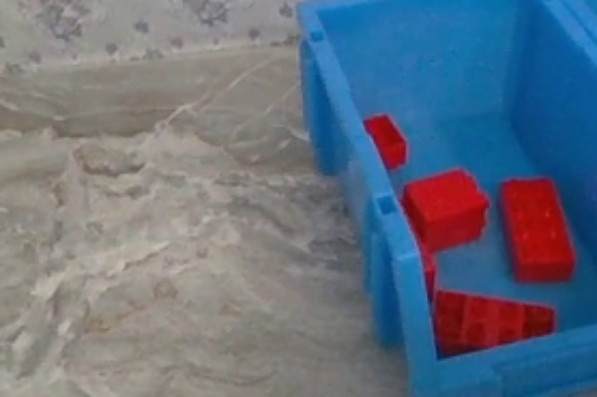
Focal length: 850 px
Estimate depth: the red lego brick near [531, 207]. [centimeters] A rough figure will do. 50 cm, roughly.
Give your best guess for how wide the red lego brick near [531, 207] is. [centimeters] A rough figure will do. 3 cm wide.
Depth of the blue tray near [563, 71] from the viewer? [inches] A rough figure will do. Estimated at 19 in.
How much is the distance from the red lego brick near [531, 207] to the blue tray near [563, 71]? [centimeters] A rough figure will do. Around 8 cm, point to point.
